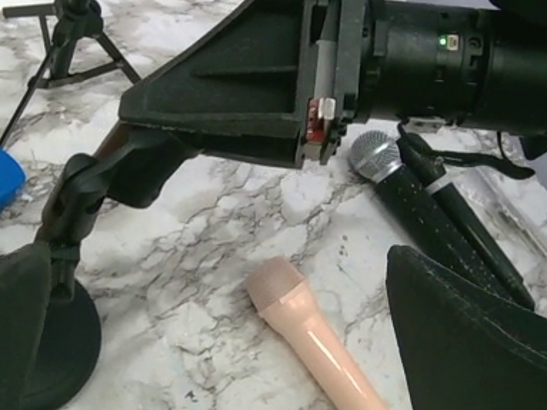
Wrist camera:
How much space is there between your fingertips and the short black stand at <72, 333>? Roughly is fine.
26 centimeters.

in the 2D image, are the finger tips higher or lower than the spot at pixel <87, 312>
Higher.

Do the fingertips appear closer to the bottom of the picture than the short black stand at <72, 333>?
No.

